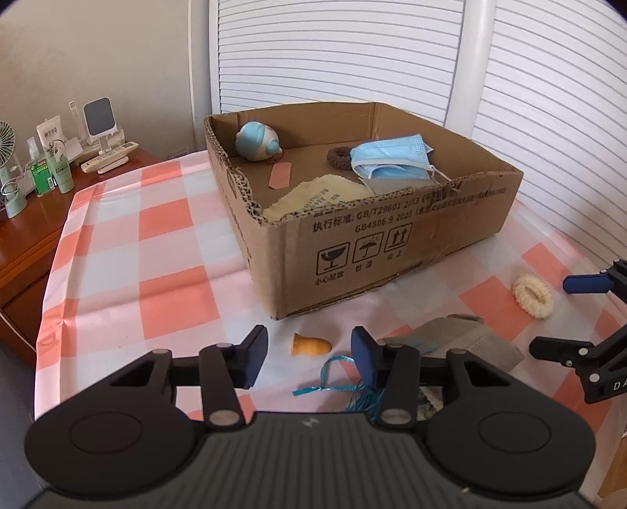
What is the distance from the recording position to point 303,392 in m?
0.152

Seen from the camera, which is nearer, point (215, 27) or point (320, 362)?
point (320, 362)

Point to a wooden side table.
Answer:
(23, 230)

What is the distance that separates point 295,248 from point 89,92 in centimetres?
84.6

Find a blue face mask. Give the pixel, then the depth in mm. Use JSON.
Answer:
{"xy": [389, 161], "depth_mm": 271}

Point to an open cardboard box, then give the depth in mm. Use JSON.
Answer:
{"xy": [392, 230], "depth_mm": 172}

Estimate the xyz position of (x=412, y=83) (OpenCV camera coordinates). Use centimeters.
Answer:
(19.2, -33.9, 45.0)

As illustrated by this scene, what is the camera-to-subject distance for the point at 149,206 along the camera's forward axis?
0.279 meters

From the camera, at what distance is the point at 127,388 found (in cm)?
6.4

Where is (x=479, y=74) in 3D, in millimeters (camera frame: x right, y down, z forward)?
(269, -301, 333)

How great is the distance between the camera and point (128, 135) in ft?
2.307

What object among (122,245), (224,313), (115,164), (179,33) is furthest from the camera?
(179,33)

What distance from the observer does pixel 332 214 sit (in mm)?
142

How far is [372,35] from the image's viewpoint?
436mm

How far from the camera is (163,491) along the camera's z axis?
0.036 meters

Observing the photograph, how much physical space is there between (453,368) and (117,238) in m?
0.286

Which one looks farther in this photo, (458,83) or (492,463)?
(458,83)

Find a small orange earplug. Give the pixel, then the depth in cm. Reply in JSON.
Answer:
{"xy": [310, 345], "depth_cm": 17.4}

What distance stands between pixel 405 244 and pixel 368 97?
0.476m

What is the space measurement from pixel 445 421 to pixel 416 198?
13.6cm

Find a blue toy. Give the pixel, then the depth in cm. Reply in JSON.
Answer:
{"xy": [256, 142], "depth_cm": 29.9}

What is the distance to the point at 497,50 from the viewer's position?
0.289 metres
